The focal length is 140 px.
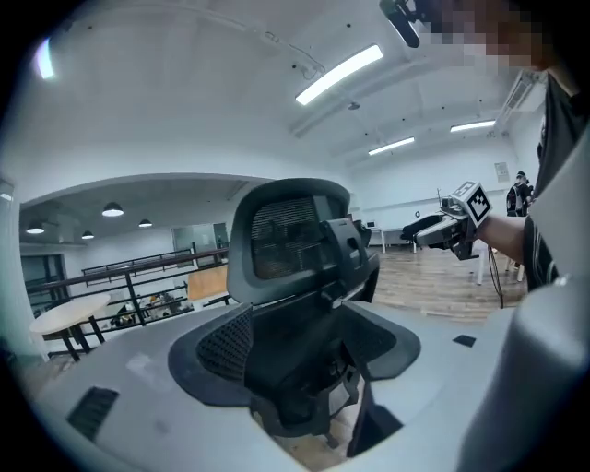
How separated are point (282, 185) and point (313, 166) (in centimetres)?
392.3

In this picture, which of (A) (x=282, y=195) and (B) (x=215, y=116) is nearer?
(A) (x=282, y=195)

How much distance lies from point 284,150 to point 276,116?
79.7 centimetres

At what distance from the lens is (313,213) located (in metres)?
0.251

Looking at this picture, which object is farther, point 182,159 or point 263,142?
point 263,142

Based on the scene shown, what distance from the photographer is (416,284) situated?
1.796 meters

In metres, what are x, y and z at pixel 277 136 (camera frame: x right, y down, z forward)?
(-0.439, -2.340, 2.882)

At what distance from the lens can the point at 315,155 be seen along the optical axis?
12.424ft

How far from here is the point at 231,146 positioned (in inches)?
85.19

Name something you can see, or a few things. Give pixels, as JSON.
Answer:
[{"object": "chair", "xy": [287, 249]}]

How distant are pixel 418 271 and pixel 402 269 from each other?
355 millimetres

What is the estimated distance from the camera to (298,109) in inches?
92.59

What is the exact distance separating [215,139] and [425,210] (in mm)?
5728

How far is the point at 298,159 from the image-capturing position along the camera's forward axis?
326.8 centimetres

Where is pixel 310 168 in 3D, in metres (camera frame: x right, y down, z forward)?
(0.369, -1.809, 3.514)

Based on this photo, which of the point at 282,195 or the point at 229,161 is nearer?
the point at 282,195

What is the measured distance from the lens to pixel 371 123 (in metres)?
2.754

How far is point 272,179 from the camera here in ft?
8.724
